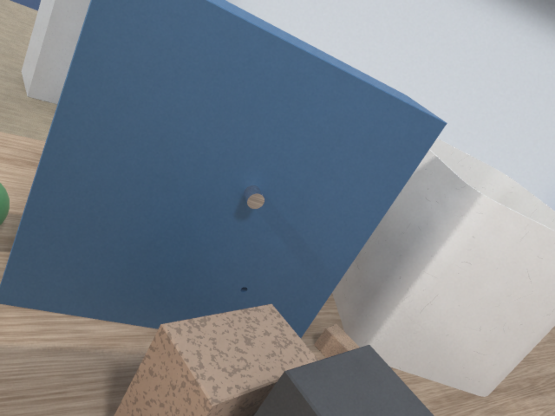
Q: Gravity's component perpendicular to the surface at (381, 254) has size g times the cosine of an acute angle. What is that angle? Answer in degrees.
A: Approximately 90 degrees
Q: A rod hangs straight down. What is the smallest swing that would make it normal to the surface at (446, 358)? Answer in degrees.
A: Approximately 90 degrees
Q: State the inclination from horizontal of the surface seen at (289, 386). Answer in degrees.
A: Approximately 89 degrees
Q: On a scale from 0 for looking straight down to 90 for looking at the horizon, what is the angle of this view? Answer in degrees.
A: Approximately 68 degrees
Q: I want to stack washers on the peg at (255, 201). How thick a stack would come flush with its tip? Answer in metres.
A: Approximately 0.01 m
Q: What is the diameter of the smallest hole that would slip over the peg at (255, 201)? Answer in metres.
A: Approximately 0.01 m
